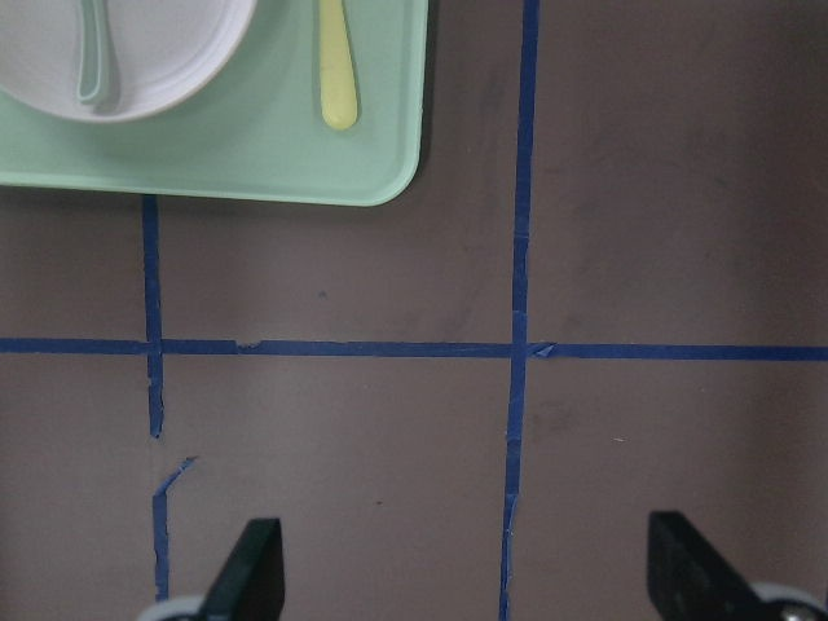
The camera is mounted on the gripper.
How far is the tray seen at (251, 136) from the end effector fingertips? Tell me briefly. 12.0 inches away.
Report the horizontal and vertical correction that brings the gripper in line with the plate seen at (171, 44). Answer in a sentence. That's 6.6 inches to the left and 8.0 inches up.
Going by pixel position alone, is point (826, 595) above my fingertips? No.
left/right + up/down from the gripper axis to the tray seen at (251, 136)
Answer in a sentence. To line the gripper up with the tray seen at (251, 136) in its own frame, it should move 4.7 inches to the left and 5.8 inches up.
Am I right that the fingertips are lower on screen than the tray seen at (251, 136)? Yes.
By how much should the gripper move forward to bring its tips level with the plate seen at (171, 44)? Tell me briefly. About 9.2 inches.
